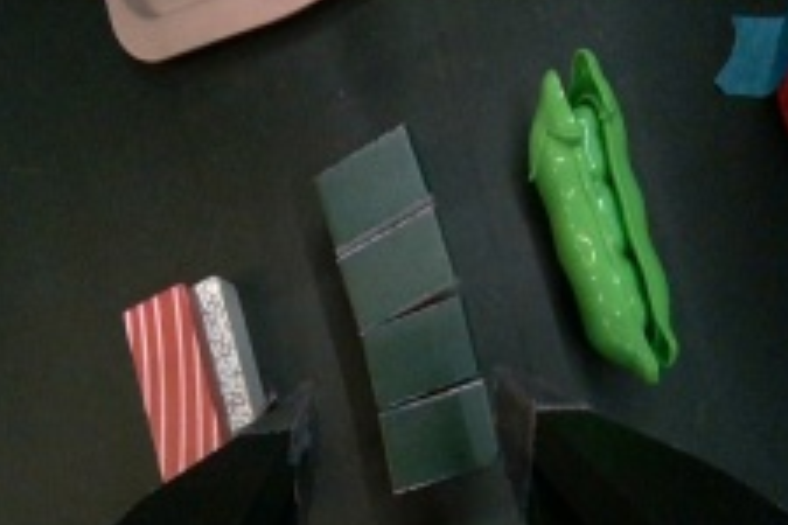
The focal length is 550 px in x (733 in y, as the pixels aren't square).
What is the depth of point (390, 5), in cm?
22.9
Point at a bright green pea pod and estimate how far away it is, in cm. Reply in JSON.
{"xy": [583, 173], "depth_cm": 19.4}
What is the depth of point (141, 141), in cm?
23.3
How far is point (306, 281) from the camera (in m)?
0.22
